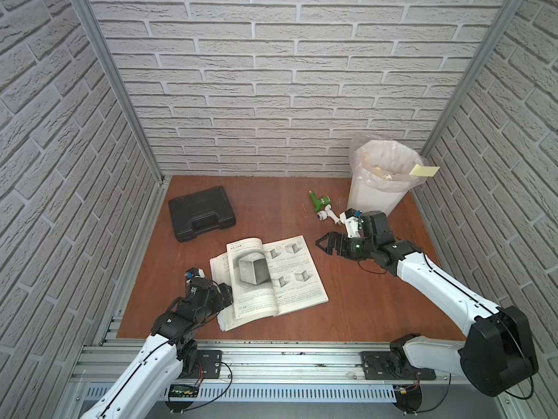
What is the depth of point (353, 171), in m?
0.900
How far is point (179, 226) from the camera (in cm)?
100.6
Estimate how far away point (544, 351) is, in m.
0.650
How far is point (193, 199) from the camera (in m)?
1.074
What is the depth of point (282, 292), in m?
0.882
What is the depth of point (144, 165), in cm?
113.7
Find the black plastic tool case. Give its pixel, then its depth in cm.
(193, 215), 102.1 cm
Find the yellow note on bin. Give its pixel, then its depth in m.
(419, 171), 0.878 m
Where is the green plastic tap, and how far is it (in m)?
(320, 204), 1.113 m
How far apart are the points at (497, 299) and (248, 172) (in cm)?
100.8
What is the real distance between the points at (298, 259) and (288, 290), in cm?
11.7
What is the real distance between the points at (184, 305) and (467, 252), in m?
0.929
